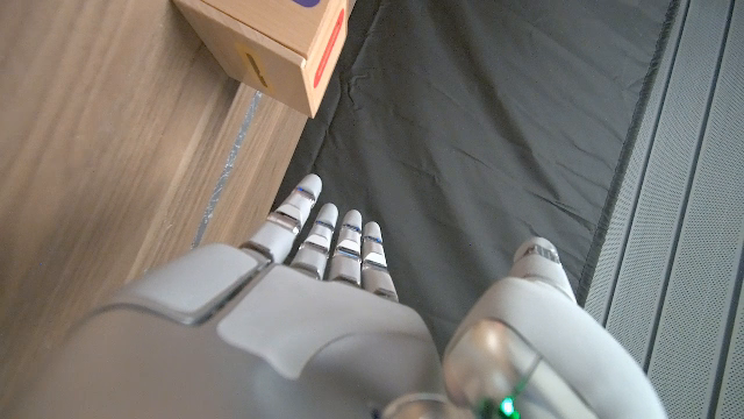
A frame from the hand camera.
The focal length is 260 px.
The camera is 0.151 meters above the work surface.
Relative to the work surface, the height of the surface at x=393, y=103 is 0.166 meters.
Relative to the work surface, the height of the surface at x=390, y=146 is 0.197 meters.
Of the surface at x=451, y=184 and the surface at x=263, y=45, the surface at x=263, y=45 is lower.
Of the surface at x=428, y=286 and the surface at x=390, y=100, the surface at x=390, y=100 is lower.
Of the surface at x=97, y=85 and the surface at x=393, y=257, the surface at x=97, y=85 is lower.
